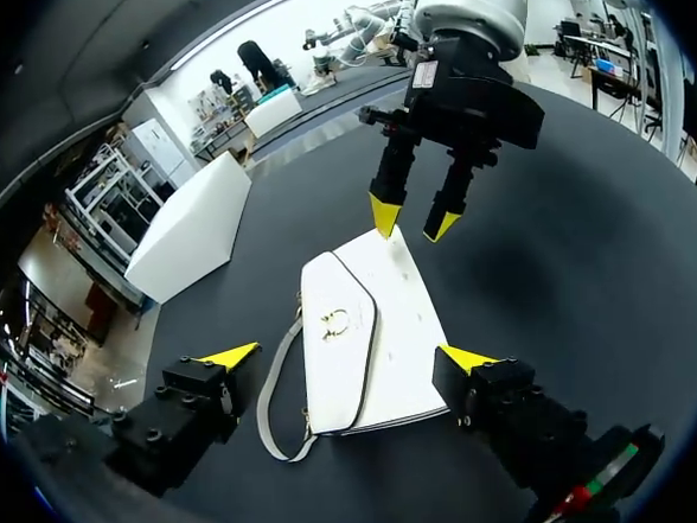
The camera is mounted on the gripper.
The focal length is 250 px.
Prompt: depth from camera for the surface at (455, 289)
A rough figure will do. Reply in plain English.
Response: The range from the camera to the surface at (455, 289) is 0.27 meters.

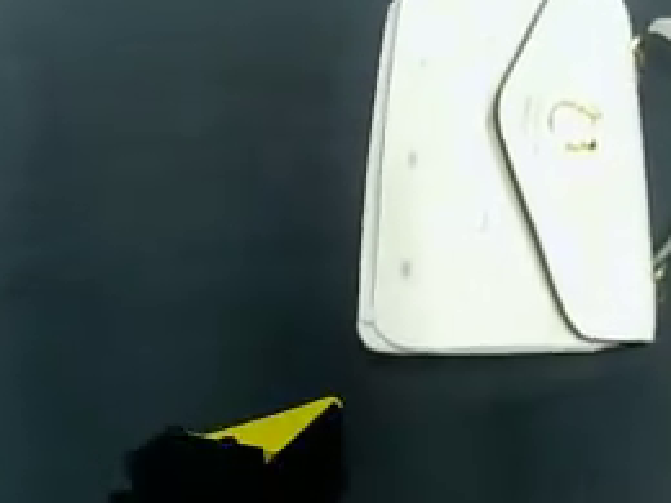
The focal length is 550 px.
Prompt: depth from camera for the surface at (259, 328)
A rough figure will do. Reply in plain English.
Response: The range from the camera to the surface at (259, 328) is 0.26 meters.

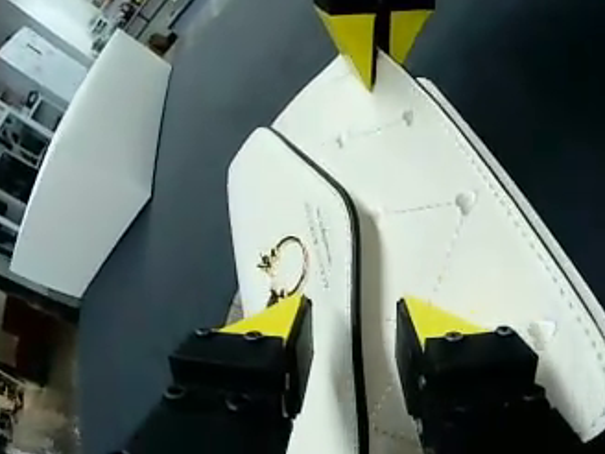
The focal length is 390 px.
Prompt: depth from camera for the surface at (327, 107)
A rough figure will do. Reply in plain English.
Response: The range from the camera to the surface at (327, 107) is 0.19 meters.

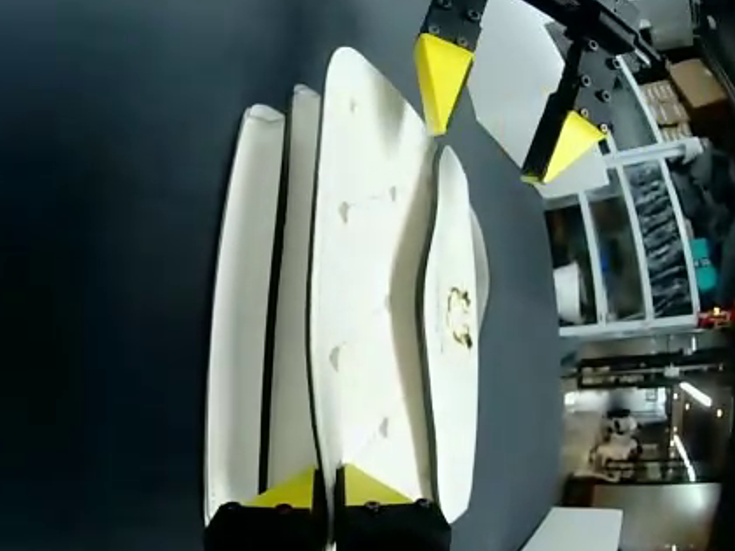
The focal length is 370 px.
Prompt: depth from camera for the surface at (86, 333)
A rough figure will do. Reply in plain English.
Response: The range from the camera to the surface at (86, 333) is 0.10 meters.

